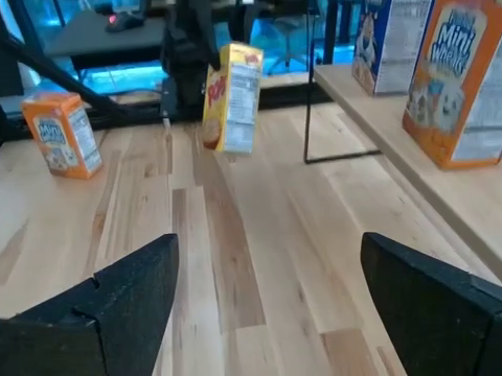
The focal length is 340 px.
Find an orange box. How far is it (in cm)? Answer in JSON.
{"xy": [54, 114], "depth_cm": 45.9}
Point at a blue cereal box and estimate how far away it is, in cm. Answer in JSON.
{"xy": [394, 19], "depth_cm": 30.4}
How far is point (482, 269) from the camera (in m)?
0.351
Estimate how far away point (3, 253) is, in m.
0.407
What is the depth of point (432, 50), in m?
0.246
